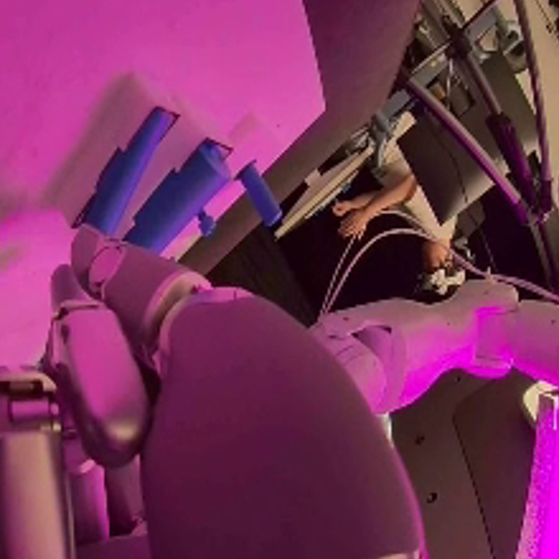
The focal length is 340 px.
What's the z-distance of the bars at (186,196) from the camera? 15.1 cm
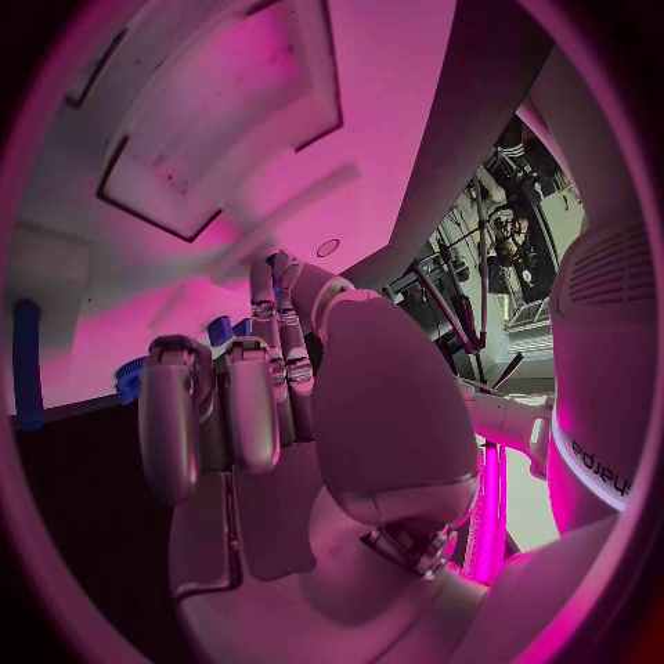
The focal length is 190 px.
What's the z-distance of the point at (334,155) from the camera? 8.2 cm
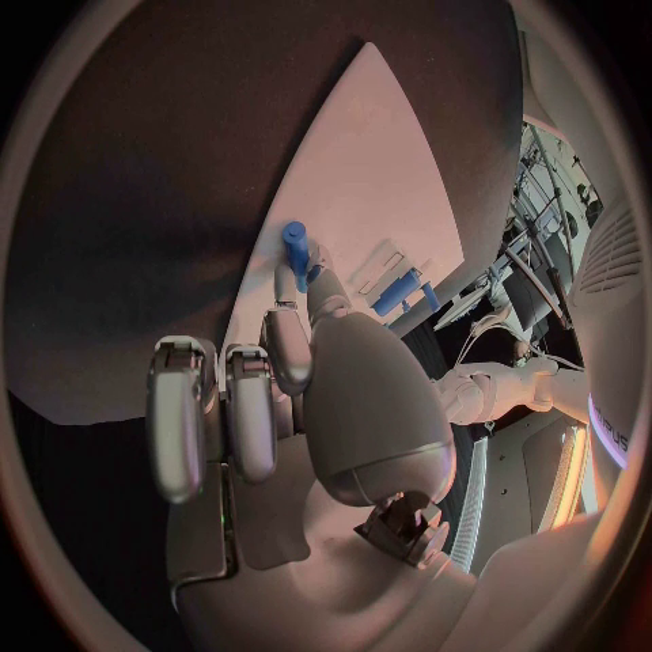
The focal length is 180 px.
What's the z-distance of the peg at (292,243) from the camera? 10.1 cm
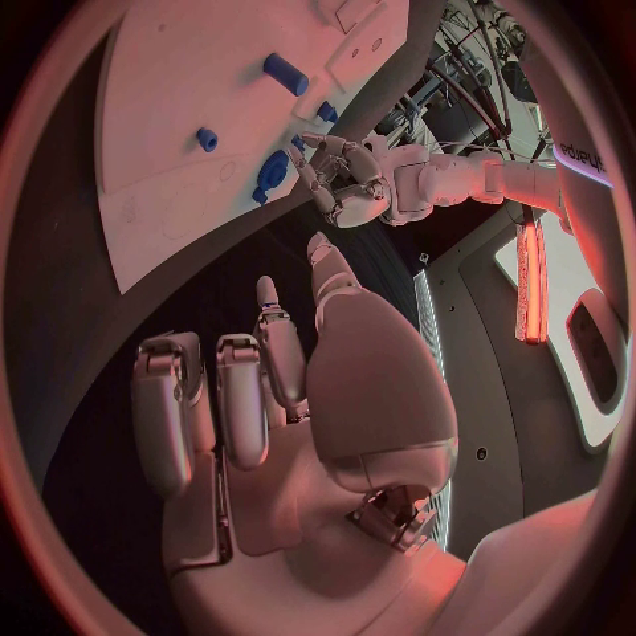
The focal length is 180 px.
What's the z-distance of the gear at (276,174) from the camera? 24.8 cm
